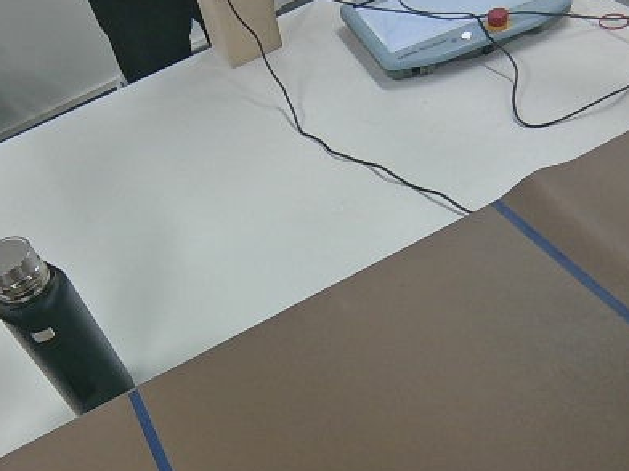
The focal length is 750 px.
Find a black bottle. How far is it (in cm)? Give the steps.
Position in the image: (40, 305)
Endpoints: (20, 343), (82, 303)
Size in pixels = sqrt((82 - 20)^2 + (343 - 303)^2) = 74 px
True size: about 6.5 cm
Distance from the camera = focal length * true size / size in pixels = 750 * 6.5 / 74 = 65.9 cm
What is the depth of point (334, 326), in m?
0.686
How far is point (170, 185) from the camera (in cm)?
104.2
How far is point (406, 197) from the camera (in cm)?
92.9
